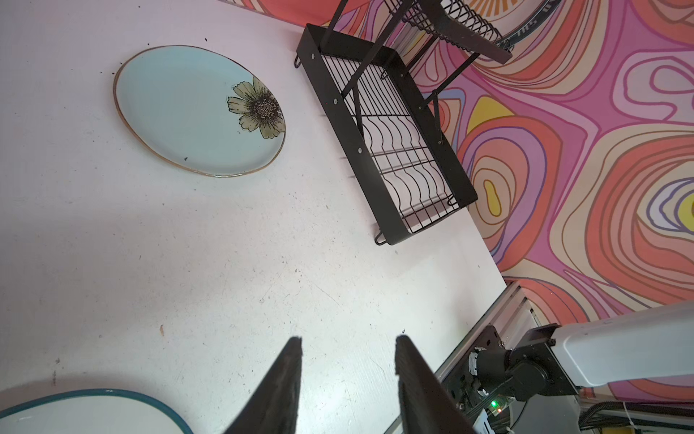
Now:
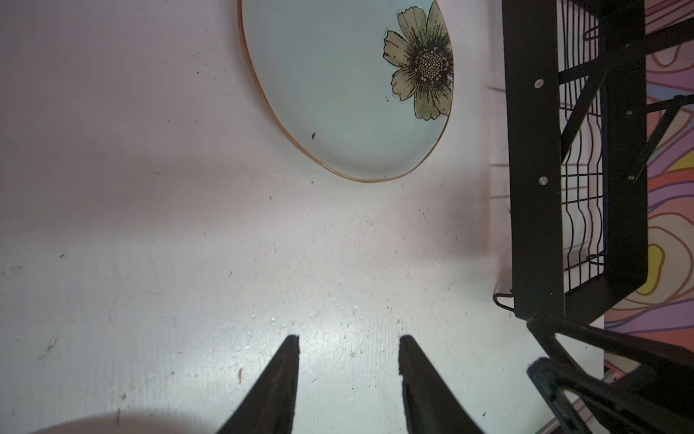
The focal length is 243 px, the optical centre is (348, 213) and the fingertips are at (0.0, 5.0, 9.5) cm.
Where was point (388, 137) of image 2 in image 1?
[245, 152]
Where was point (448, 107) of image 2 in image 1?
[283, 127]
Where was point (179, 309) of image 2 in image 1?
[99, 288]
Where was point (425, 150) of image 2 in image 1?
[274, 152]
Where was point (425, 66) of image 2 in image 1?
[262, 110]
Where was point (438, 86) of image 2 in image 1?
[274, 118]
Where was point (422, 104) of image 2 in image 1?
[266, 130]
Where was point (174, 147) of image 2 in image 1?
[80, 185]
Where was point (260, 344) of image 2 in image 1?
[175, 304]
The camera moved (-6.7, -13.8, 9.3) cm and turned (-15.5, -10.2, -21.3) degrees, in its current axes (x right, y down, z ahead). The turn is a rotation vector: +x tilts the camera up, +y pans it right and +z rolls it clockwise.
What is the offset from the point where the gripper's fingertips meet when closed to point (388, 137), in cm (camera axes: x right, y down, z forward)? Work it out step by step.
Match in image 1: (245, 152)
Lens distortion: small
Without the rotation = (245, 152) rotated by (15.5, 10.2, 21.3) degrees = (326, 52)
Disparity in y = 52 − 137 = -85 px
Pixels from centre = 52 − 213 = -161 px
Depth = (focal length × move down − pixels from centre × move ahead) / disparity = (243 × (-13.8) − (-161) × 9.3) / (-85) = (-3353.4 − (-1497.3)) / (-85) = -1856.1 / (-85) = 21.8 cm
Right of the camera ≈ 3.6 cm
Down from the camera ≈ -6.4 cm
Offset = (right, down, depth) − fingertips = (3.6, -6.4, 21.8) − (0.0, 5.0, 9.5) = (3.6, -11.4, 12.3) cm
Is that point where the fingertips would close? no
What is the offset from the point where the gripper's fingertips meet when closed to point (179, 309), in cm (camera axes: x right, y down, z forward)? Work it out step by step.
Match in image 1: (99, 288)
Lens distortion: small
Without the rotation = (99, 288) rotated by (15.5, 10.2, 21.3) degrees = (176, 142)
Disparity in y = 142 − 309 = -167 px
Pixels from centre = 142 − 213 = -71 px
Depth = (focal length × move down − pixels from centre × move ahead) / disparity = (243 × (-13.8) − (-71) × 9.3) / (-167) = (-3353.4 − (-660.3)) / (-167) = -2693.1 / (-167) = 16.1 cm
Right of the camera ≈ -11.2 cm
Down from the camera ≈ 6.0 cm
Offset = (right, down, depth) − fingertips = (-11.2, 6.0, 16.1) − (0.0, 5.0, 9.5) = (-11.2, 1.0, 6.6) cm
Is that point where the fingertips would close? no
